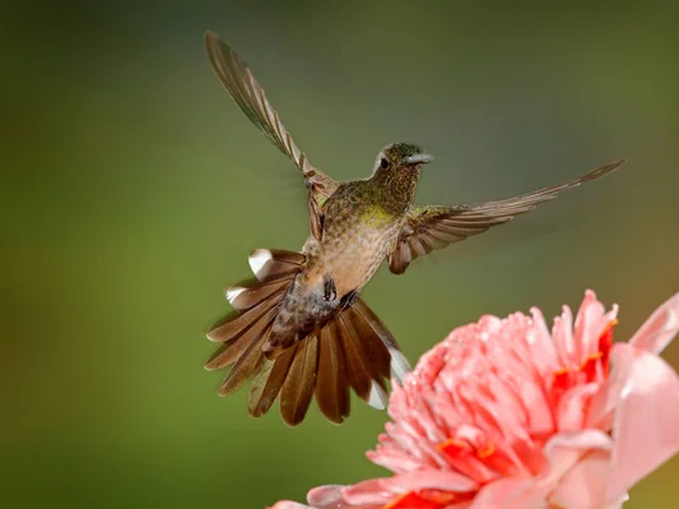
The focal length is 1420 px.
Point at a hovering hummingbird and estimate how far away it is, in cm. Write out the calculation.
Position in the image: (331, 269)
Opposite edges: (259, 415), (396, 143)
Span in pixels = √((396 - 259)² + (415 - 143)²) = 305 px
True span ≈ 7.3 cm
Depth = focal length · true span / span in pixels = 1420 · 7.3 / 305 = 34.0 cm
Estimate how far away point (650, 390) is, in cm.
23.0
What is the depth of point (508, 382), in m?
0.254
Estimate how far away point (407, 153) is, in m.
0.340
